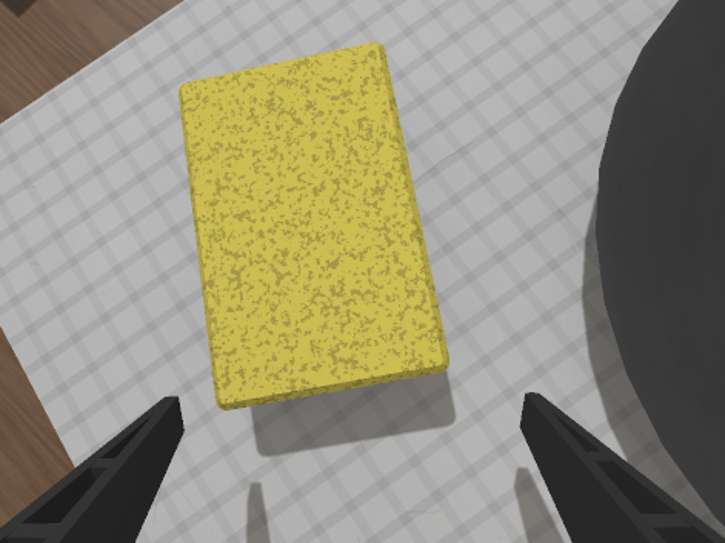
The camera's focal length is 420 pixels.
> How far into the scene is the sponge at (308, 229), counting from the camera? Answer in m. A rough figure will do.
0.11
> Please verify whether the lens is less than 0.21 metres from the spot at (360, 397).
yes
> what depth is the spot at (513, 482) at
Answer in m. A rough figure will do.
0.12
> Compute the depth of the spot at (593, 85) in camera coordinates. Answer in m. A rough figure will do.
0.14
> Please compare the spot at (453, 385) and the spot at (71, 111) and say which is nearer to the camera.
spot at (453, 385)
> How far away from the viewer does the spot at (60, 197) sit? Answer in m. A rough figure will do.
0.15
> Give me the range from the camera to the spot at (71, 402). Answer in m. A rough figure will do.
0.13
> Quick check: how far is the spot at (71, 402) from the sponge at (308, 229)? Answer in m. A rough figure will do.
0.10
